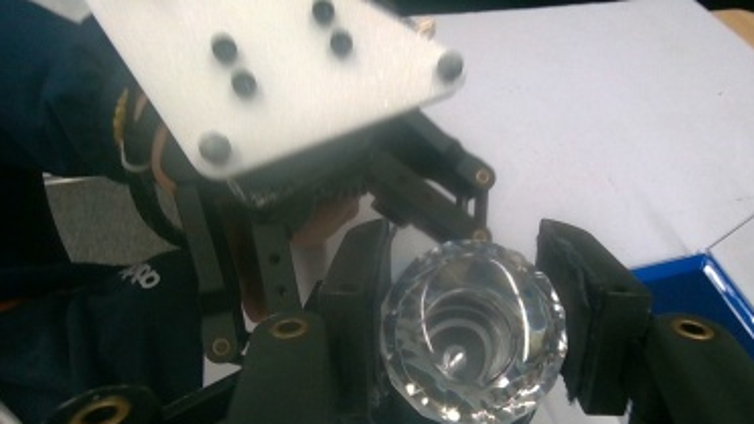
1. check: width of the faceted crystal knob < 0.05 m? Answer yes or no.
Yes.
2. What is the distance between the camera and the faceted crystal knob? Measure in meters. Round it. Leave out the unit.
0.08
